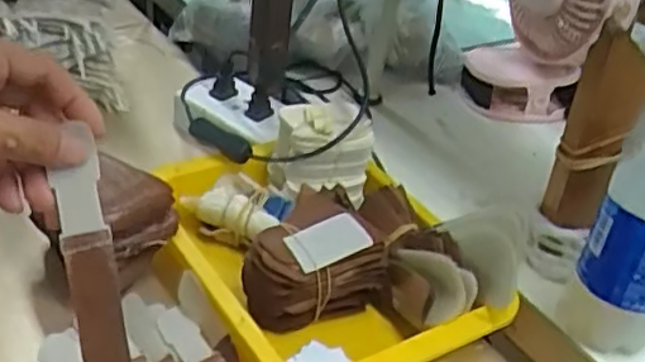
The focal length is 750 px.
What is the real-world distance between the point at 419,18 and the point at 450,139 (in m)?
0.170

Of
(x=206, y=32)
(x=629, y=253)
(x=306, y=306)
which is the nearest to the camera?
(x=629, y=253)

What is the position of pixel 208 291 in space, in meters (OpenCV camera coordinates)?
(-0.077, 0.074, 0.500)

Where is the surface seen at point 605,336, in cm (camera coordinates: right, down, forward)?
(18.5, 10.1, 50.0)

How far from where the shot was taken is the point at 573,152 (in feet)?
1.700

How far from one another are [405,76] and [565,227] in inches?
11.31

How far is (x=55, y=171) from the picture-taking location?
362 millimetres

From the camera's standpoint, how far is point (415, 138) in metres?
0.707

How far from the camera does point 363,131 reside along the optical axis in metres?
0.598

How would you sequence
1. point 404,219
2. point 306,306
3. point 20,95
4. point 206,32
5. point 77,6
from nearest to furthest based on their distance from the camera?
point 20,95
point 306,306
point 404,219
point 77,6
point 206,32

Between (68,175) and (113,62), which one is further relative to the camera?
(113,62)

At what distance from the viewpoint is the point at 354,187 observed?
0.617 metres

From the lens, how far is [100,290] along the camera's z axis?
0.373 meters

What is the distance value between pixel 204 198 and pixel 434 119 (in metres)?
0.247

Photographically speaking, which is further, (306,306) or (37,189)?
(306,306)

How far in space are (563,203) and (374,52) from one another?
28.4 cm

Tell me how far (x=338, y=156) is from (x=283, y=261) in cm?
13.1

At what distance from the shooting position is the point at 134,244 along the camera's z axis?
0.519 metres

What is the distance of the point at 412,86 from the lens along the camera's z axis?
2.475 ft

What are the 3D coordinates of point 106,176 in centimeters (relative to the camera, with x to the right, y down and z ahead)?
(-14.7, -0.3, 50.6)

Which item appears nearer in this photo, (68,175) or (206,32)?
(68,175)

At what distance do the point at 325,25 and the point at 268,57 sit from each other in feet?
0.261

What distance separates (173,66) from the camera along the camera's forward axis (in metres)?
0.836
